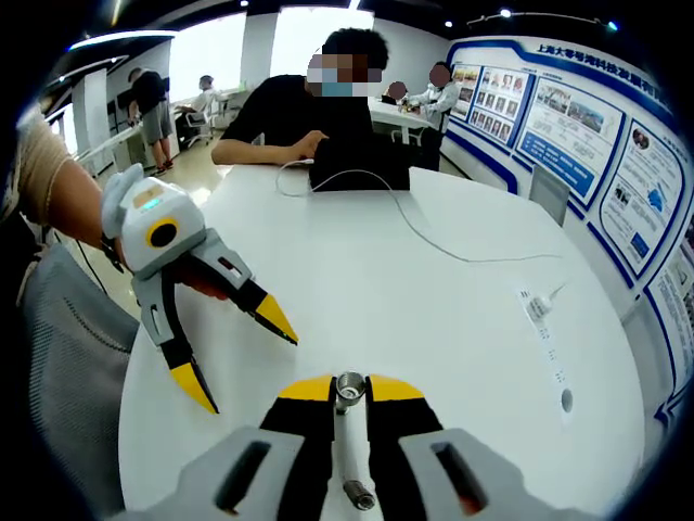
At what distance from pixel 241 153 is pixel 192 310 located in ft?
1.489

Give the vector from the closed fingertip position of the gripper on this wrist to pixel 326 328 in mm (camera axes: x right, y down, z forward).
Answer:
(-31, 5, 119)

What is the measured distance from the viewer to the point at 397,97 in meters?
2.451

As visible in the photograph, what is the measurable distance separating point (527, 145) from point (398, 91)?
6.074 feet

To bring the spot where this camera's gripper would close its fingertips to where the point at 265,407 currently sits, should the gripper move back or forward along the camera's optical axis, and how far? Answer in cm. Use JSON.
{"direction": "forward", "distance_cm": 4.8}

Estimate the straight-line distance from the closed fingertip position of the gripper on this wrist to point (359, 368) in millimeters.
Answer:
100

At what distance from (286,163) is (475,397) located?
0.590 metres

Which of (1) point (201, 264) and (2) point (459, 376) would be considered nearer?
(1) point (201, 264)

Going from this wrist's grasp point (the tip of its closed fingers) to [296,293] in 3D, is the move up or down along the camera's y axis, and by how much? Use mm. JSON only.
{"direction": "up", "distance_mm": 31}

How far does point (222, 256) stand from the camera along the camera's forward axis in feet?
0.584

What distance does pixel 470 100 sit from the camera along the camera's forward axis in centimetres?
242.7

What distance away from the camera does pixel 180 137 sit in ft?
8.141

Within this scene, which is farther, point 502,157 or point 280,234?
point 502,157

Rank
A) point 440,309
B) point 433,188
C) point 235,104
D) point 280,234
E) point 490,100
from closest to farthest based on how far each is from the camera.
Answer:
1. point 440,309
2. point 280,234
3. point 433,188
4. point 490,100
5. point 235,104

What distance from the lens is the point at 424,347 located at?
0.241 meters

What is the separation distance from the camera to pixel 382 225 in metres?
0.392

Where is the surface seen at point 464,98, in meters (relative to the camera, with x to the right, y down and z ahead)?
(1.788, -2.675, 2.534)

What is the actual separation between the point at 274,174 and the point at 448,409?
54.8 cm

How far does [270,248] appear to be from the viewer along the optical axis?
0.316 meters

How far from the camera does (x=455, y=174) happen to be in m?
3.019

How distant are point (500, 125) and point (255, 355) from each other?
10.652ft

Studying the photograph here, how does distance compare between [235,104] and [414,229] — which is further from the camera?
[235,104]

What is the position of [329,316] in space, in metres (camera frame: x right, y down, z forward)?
(-0.025, 0.055, 0.255)

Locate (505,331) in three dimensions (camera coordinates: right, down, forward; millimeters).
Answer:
(224, 92, 268)

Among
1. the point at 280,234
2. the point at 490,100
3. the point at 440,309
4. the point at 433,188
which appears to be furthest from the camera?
the point at 490,100

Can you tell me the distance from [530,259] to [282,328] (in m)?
0.528

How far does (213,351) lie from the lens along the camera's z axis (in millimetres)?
199
